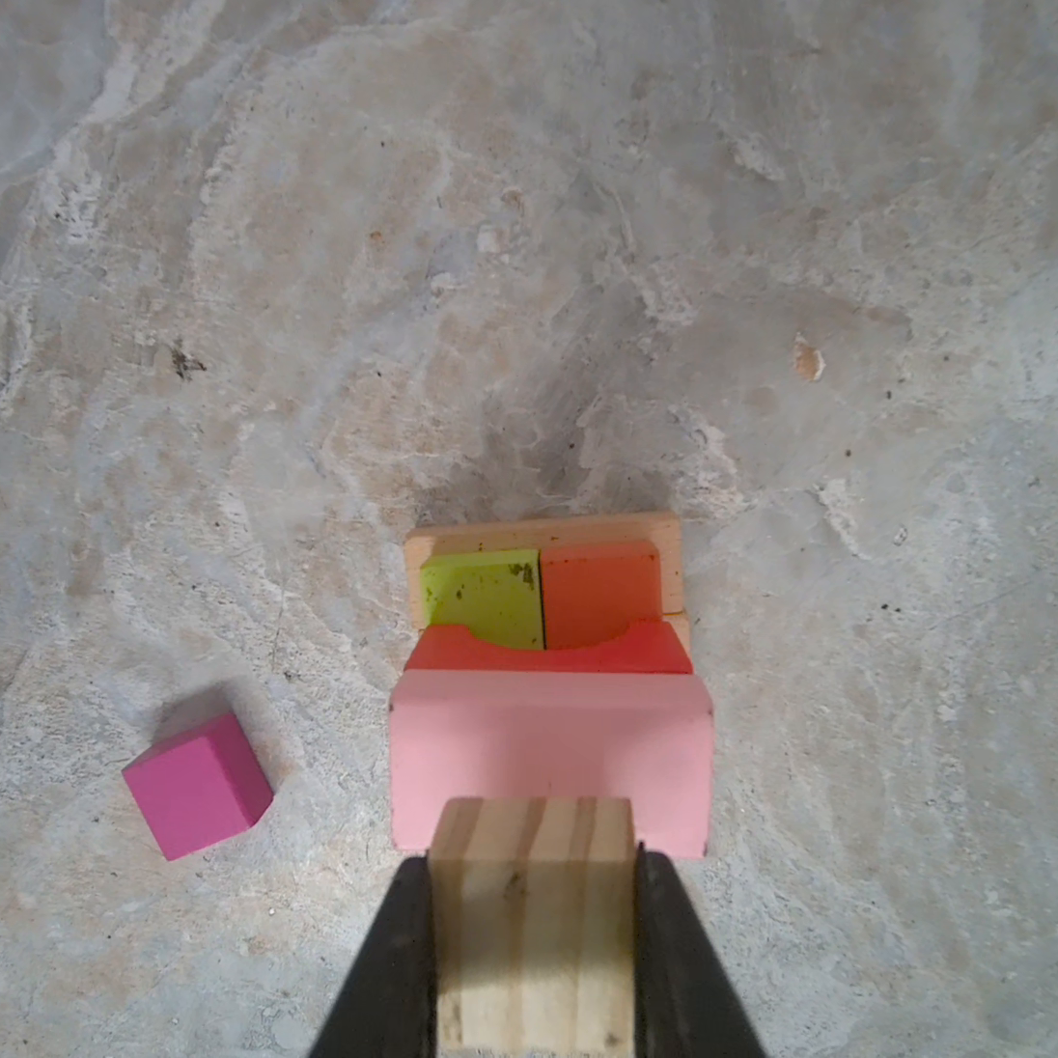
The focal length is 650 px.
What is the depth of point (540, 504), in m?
0.19
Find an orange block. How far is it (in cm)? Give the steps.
Position in the image: (599, 591)
Edge pixels: (543, 599), (660, 589)
Size in the image = √((660 - 543)² + (599 - 589)²) = 117 px
Actual size ≈ 2.9 cm
Distance from the camera = focal length · actual size / size in the image = 650 · 2.9 / 117 = 16.1 cm
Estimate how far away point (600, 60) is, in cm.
17.1
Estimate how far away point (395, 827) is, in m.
0.12
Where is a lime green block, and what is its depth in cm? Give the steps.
Position in the image: (484, 598)
Edge pixels: (424, 604), (541, 599)
Size in the image = √((541 - 424)² + (604 - 599)²) = 117 px
Actual size ≈ 3.0 cm
Distance from the camera = focal length · actual size / size in the image = 650 · 3.0 / 117 = 16.7 cm
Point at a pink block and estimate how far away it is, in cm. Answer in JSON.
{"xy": [549, 762], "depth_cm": 11.8}
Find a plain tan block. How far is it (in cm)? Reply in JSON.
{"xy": [535, 911], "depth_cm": 8.7}
